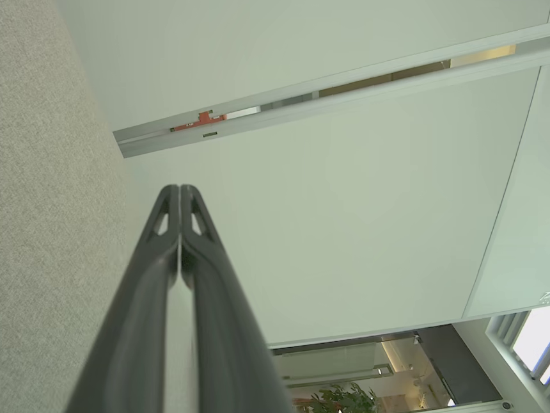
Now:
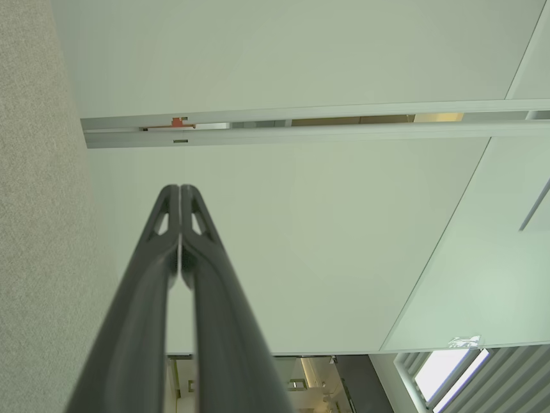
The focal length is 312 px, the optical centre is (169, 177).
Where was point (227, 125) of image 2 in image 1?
[256, 109]
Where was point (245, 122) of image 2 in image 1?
[273, 103]
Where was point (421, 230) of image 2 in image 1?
[484, 181]
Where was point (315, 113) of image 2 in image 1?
[341, 79]
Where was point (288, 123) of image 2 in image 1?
[316, 95]
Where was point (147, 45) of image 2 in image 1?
[161, 49]
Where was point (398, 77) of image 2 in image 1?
[422, 24]
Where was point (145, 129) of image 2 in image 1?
[175, 129]
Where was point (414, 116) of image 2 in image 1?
[449, 61]
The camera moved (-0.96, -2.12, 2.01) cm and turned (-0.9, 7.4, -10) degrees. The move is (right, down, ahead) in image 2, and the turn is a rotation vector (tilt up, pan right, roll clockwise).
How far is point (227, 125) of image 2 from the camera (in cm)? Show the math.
In image 1: (256, 109)
Lens distortion: small
Corrected for the turn = (256, 109) rotated by (0.9, -7.4, 10) degrees = (225, 118)
Shift in y = 118 - 125 = -7 px, too small to triangulate
Depth ≈ 74.6 cm
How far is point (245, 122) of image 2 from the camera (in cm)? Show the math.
In image 1: (273, 103)
Lens distortion: small
Corrected for the turn = (273, 103) rotated by (0.9, -7.4, 10) degrees = (241, 116)
Shift in y = 116 - 122 = -6 px, too small to triangulate
Depth ≈ 74.0 cm
